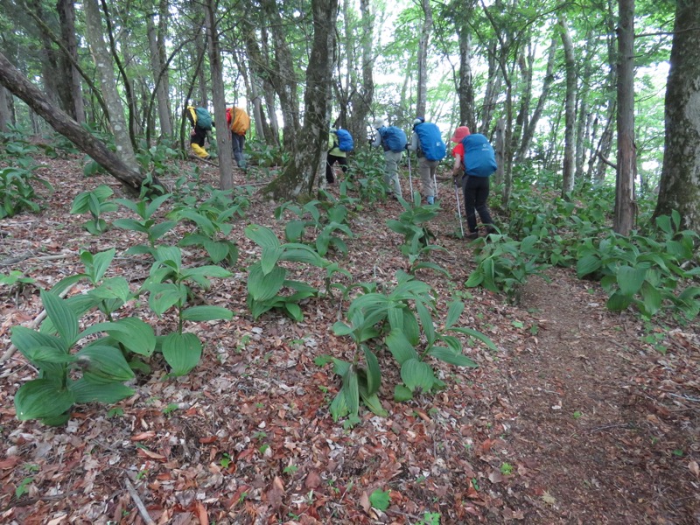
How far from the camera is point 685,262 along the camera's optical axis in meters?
5.60

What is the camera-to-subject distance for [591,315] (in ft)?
15.2

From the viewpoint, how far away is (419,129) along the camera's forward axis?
25.6 ft

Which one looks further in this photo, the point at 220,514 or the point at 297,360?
the point at 297,360

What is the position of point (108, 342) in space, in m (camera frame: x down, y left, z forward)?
(0.53, 1.59, 2.43)

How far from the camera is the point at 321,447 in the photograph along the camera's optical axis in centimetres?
249

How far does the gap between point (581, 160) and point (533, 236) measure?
645 inches

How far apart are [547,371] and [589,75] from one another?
25.5 feet

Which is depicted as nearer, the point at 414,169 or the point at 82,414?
the point at 82,414

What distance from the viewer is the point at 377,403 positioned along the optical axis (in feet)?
9.31

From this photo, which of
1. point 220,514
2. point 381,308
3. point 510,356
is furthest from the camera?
point 510,356

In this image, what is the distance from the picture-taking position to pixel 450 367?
3486 millimetres

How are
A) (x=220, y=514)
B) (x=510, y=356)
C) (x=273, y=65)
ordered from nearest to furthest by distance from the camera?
(x=220, y=514), (x=510, y=356), (x=273, y=65)

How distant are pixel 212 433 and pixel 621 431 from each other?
123 inches

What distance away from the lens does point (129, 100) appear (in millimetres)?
8000

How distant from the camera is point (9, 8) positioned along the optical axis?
9.77 meters

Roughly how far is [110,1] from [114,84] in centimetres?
455

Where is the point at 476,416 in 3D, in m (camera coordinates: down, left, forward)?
(1.27, -1.05, 3.04)

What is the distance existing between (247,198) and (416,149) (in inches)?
152

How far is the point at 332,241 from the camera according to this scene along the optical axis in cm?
501

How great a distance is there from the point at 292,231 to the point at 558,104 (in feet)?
67.7

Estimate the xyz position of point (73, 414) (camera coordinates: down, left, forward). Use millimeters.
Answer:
(927, 1686, 2240)
